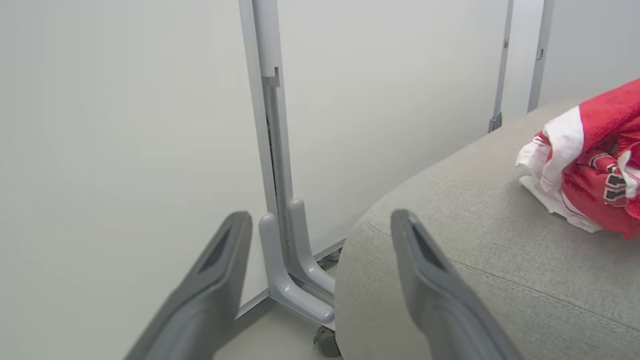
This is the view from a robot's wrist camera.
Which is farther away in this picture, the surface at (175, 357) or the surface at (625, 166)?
The surface at (625, 166)
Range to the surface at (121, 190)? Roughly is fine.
49 centimetres
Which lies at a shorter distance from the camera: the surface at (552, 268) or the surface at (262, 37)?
The surface at (552, 268)
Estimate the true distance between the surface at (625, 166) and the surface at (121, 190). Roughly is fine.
56 centimetres
